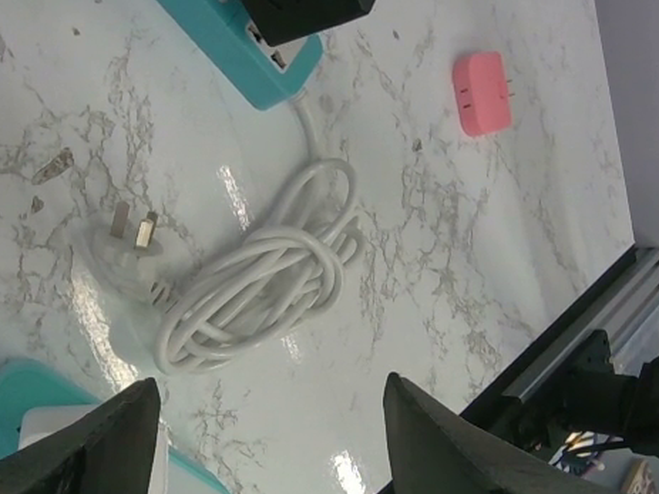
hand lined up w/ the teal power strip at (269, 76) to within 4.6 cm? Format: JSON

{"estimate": true}

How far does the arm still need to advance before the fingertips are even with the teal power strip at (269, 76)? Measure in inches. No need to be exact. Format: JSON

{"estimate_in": 9}

